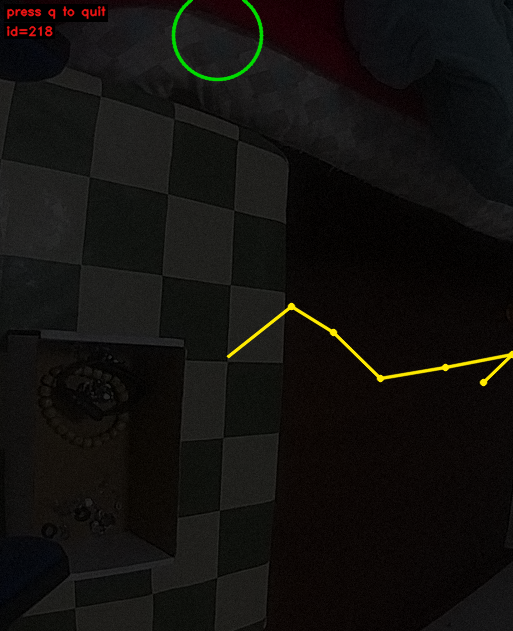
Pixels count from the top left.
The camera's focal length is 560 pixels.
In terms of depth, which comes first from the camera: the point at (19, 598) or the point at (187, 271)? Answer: point at (19, 598)
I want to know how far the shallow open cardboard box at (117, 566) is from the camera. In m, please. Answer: 0.380
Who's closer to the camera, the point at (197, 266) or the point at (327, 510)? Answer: point at (197, 266)
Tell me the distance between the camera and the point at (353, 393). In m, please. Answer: 1.394
